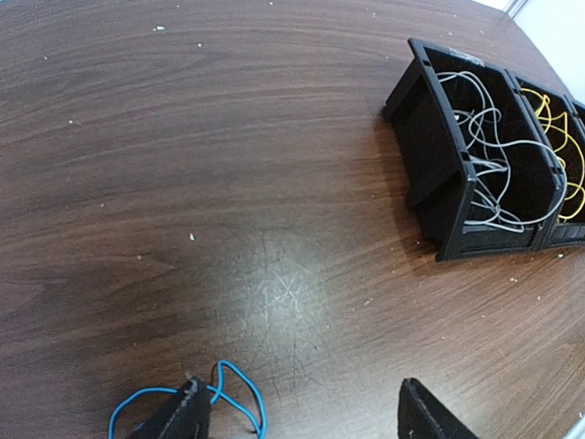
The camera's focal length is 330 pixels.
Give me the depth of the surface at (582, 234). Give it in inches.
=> 10.2 inches
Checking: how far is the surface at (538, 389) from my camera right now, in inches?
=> 8.7 inches
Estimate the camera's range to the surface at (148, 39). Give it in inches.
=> 11.2 inches
